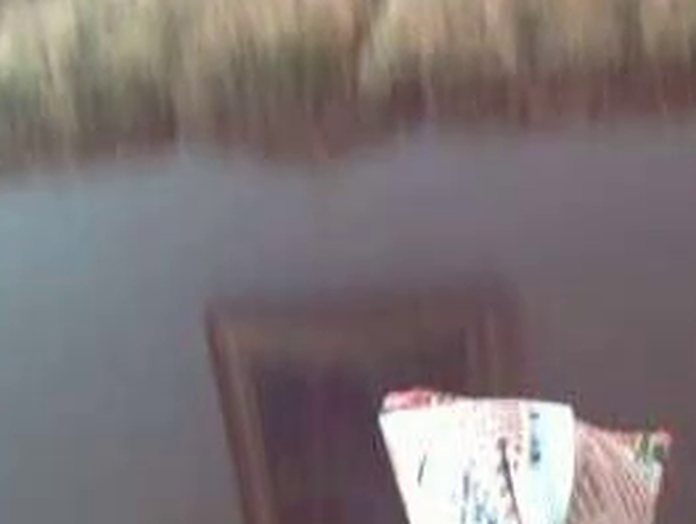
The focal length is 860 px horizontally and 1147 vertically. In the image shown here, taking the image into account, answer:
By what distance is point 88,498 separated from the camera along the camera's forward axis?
426 mm

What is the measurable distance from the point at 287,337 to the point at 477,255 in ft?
0.398

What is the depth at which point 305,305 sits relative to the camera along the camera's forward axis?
514 mm

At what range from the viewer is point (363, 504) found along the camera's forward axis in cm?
38.4

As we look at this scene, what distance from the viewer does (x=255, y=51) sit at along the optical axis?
1088 millimetres

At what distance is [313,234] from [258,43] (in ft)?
1.802

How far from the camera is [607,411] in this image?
0.395 metres

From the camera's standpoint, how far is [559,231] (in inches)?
20.68

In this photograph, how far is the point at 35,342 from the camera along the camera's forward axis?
0.539 m

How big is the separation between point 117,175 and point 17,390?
223 millimetres

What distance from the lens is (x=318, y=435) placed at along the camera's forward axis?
0.425 meters

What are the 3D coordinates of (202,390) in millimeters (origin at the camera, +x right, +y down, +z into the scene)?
(-75, 51, 471)

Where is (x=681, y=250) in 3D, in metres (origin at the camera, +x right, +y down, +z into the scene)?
(0.198, -0.006, 0.487)

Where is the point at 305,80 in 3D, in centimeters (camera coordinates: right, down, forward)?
(-4.6, -16.5, 106.9)

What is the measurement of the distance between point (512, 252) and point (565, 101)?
0.612ft

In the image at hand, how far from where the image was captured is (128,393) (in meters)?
0.484

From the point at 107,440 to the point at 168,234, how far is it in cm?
17.7

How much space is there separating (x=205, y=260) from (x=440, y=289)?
0.534 feet
